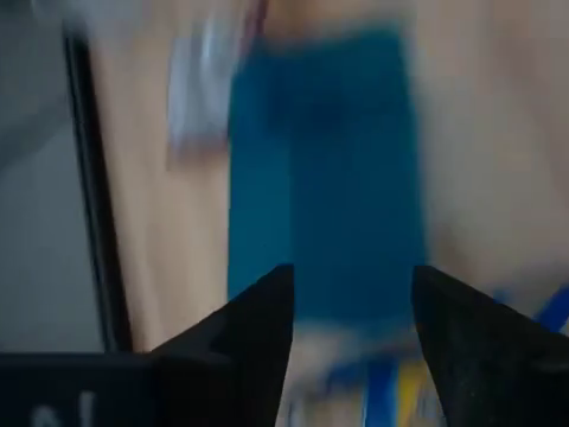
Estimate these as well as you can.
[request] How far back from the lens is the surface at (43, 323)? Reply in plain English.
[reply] The surface at (43, 323) lies at roughly 45.5 cm from the camera.
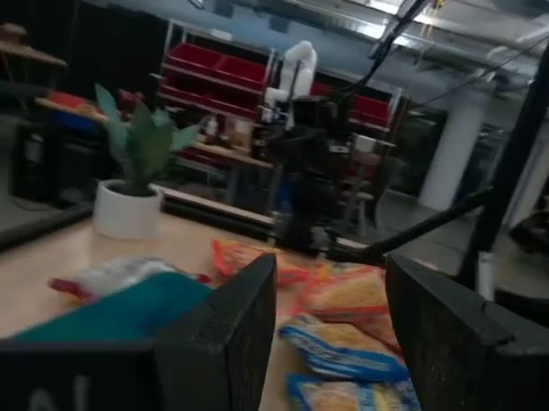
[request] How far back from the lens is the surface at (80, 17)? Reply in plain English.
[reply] The surface at (80, 17) lies at roughly 381.1 cm from the camera.
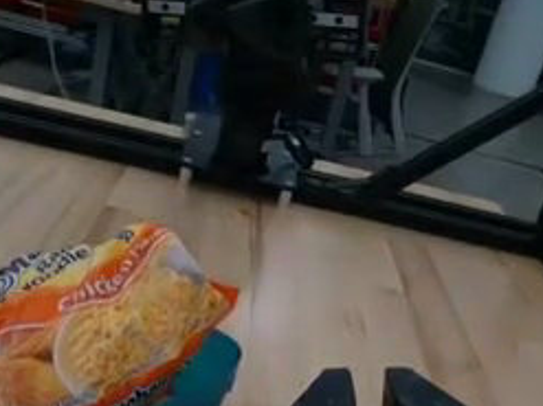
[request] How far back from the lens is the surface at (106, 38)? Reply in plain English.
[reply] The surface at (106, 38) lies at roughly 318.1 cm from the camera.
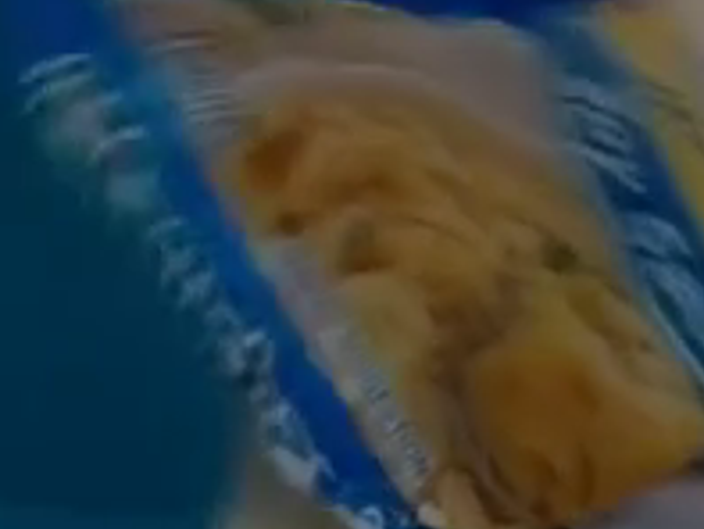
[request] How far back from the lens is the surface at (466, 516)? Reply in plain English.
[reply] The surface at (466, 516) lies at roughly 10.3 cm from the camera.
